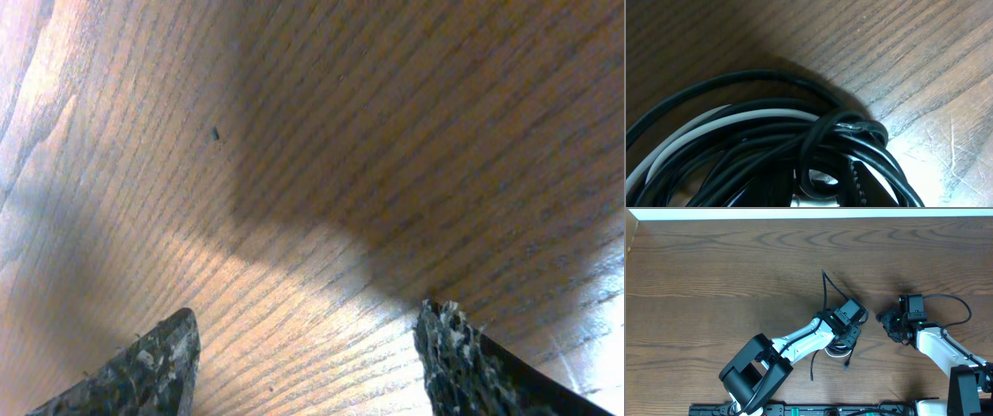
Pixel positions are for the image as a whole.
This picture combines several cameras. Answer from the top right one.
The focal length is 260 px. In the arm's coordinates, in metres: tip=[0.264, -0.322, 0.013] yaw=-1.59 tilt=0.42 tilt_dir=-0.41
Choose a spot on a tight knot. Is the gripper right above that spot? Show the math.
Tight knot: pixel (837, 128)
Where the gripper would land: (809, 168)
Error right in the image ≈ 0.012 m
Error up in the image ≈ 0.015 m
Image right, in the arm's axes = (cos(yaw), sin(yaw)) = (cos(-1.59), sin(-1.59)) = (-0.019, -1.000)
Image up, in the arm's axes = (-sin(yaw), cos(yaw)) = (1.000, -0.019)
Move = error right * image right + error up * image up = 0.012 * (-0.019, -1.000) + 0.015 * (1.000, -0.019) = (0.015, -0.012) m
New position = tip + move = (0.264, -0.322) + (0.015, -0.012) = (0.279, -0.334) m
Distance to move = sqrt(0.015^2 + (-0.012)^2) = 0.019 m
Lined up (within 0.02 m)? 0.019 < 0.02, so yes
